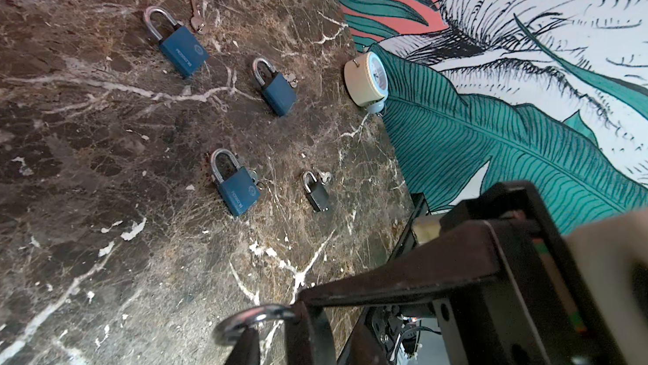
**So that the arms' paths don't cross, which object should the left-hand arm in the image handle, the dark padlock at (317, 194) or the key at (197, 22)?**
the key

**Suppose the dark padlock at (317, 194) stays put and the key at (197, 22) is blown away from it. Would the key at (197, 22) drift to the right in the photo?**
no

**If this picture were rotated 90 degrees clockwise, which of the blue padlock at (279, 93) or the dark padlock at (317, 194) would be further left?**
the dark padlock

